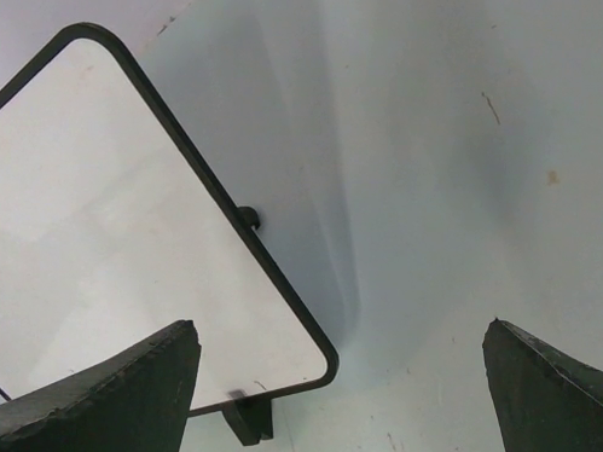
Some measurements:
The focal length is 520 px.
- Work out how far the gripper fingertips are from the whiteboard at (63, 239).
- Approximately 20.8 centimeters
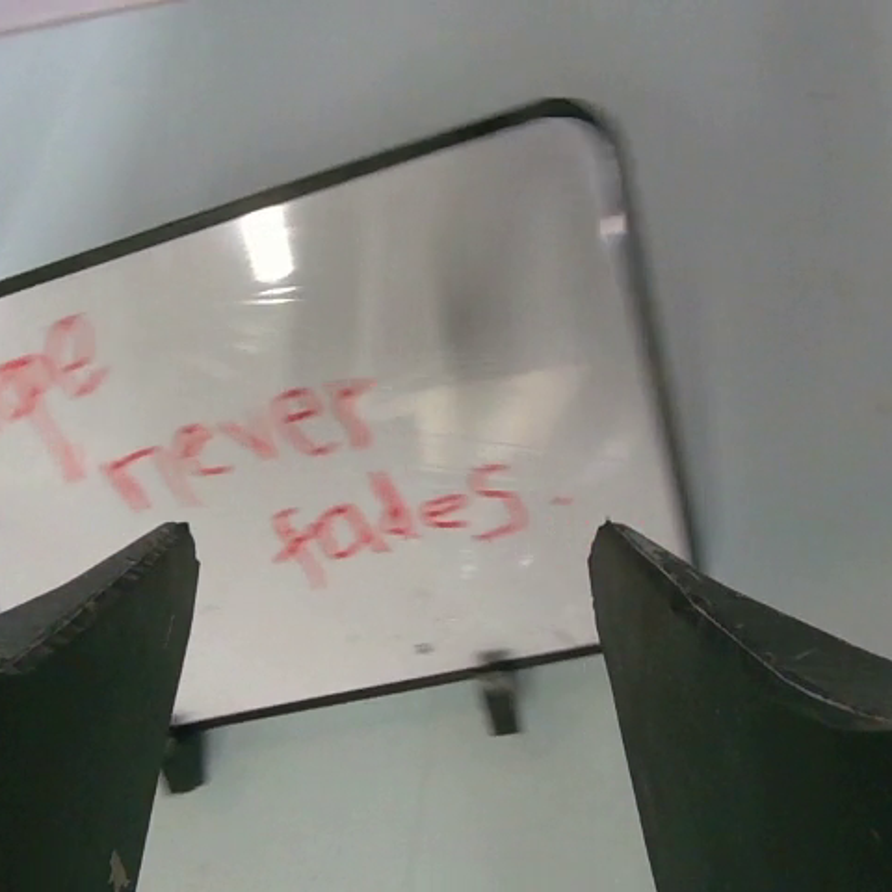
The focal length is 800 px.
- Work out how far the gripper fingertips are from the whiteboard at (335, 372).
- Approximately 14.7 centimeters
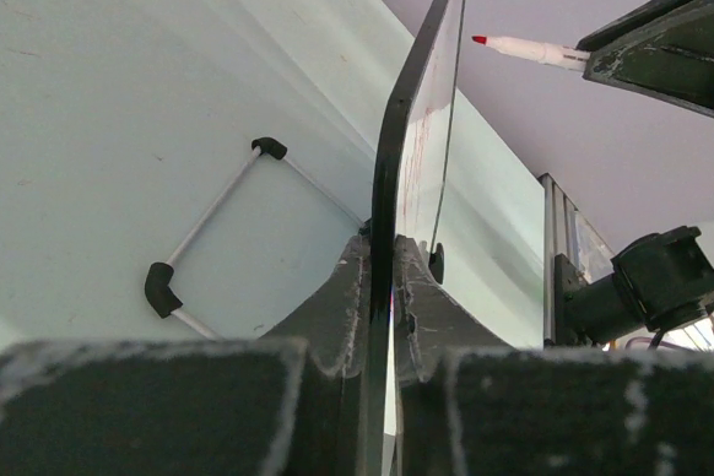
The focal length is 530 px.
- Work out how far the gripper fingertips are from the red-tipped white marker at (548, 53).
- Approximately 15.1 centimeters
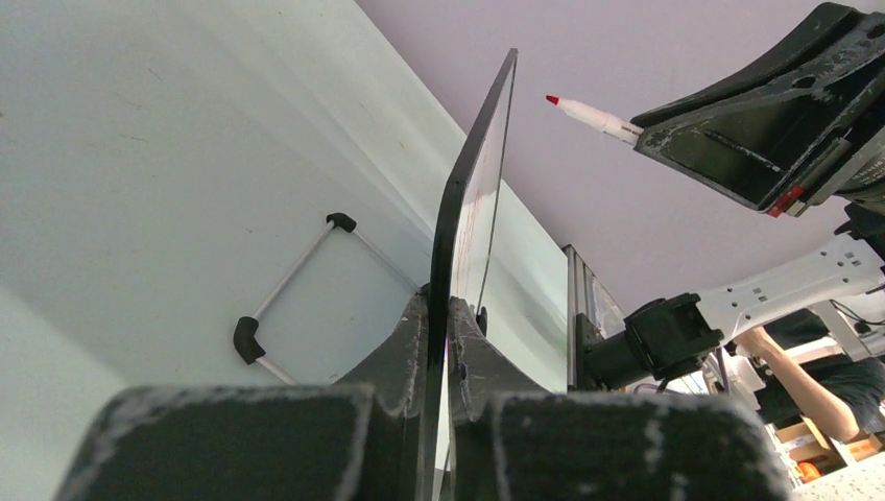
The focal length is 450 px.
- Work out how far the gripper fingertips are from the red-tipped white marker at (597, 119).
- Approximately 14.9 centimeters
